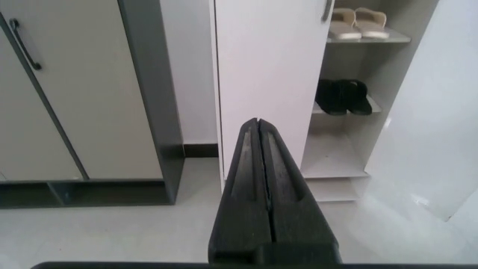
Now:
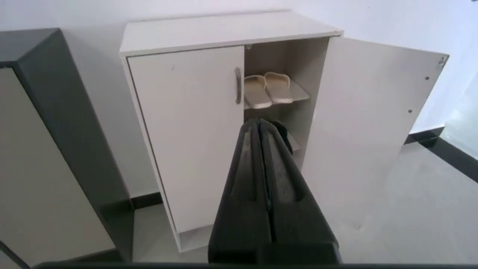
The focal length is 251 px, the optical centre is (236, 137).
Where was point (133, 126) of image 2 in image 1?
[199, 63]
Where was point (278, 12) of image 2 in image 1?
out of view
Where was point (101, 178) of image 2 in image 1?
[162, 104]
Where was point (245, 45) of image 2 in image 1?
out of view
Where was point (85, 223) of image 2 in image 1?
[140, 142]
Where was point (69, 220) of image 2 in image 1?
[126, 134]
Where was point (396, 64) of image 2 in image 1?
out of view
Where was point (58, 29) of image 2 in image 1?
out of view
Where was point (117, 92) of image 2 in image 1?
[191, 21]
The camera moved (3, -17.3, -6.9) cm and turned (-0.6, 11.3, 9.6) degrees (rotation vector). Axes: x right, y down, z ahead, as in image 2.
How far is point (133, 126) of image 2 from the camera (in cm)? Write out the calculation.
Match in image 1: (199, 63)
Lens distortion: small
Corrected for the turn = (199, 63) rotated by (0.6, -11.3, -9.6) degrees = (133, 68)
Parallax in y = 68 - 126 = -58 px
Pixels from centre = 68 - 137 = -69 px
Depth = (focal length * move down - pixels from centre * move ahead) / parallax = (251 * (-17.3) - (-69) * (-6.9)) / (-58) = (-4342.3 - 476.1) / (-58) = -4818.4 / (-58) = 83.1 cm
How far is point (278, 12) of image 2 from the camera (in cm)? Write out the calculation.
Match in image 1: out of view, so can't triangulate
Depth ~ 73.8 cm
